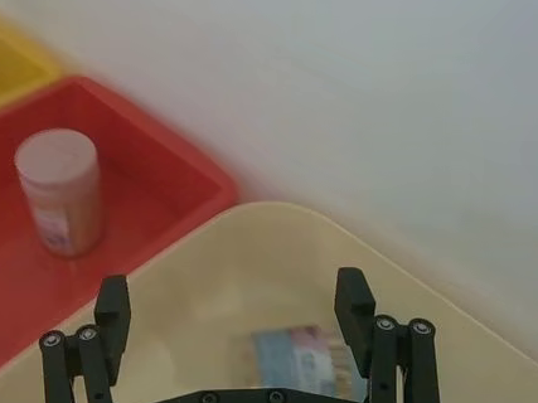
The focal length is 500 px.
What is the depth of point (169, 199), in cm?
37.1
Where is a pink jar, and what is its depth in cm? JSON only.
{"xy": [57, 159], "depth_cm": 30.6}
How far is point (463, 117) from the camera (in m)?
0.227
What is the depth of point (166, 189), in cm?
36.8
